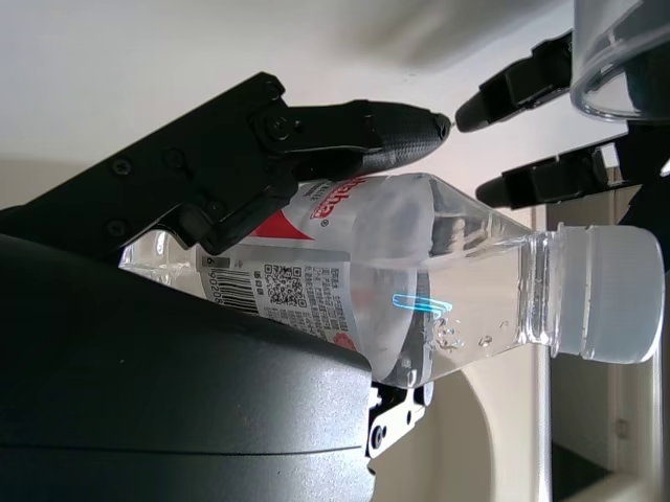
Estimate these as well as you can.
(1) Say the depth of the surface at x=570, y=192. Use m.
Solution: approximately 0.227 metres
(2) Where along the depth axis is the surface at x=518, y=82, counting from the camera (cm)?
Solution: approximately 21.9 centimetres
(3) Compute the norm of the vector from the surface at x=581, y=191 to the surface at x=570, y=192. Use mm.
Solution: approximately 6 millimetres
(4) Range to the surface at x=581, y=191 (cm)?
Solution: approximately 22.3 centimetres
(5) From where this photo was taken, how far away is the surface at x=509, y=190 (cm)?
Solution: approximately 25.1 centimetres
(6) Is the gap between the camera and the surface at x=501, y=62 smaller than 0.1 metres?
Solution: no
